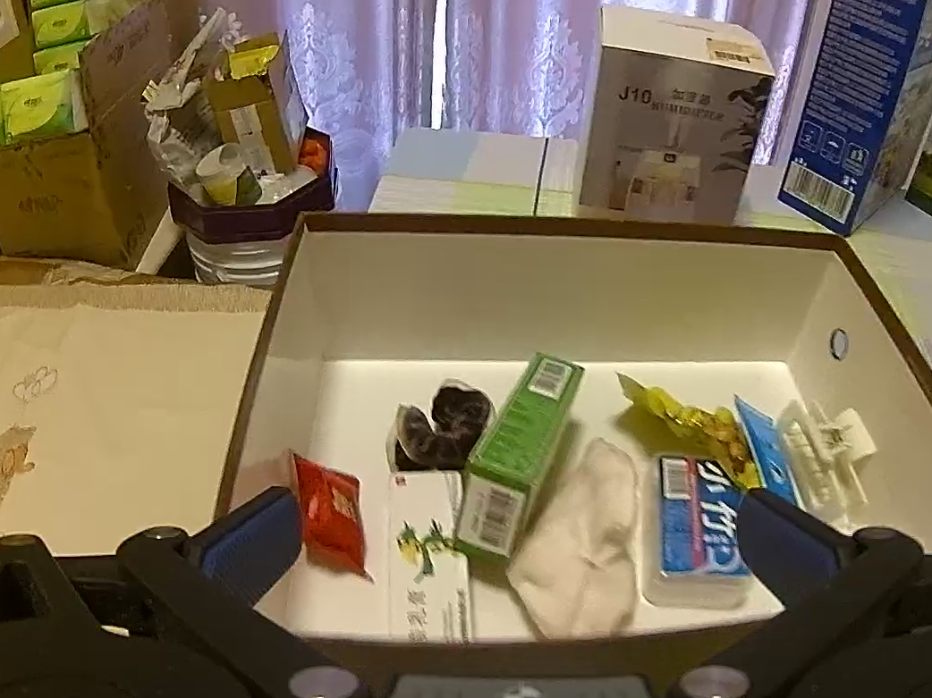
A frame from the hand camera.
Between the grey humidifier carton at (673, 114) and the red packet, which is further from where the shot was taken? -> the grey humidifier carton
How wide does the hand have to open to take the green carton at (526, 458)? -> ~3.5cm
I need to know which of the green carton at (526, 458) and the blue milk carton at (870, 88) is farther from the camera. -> the blue milk carton
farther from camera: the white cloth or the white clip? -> the white clip
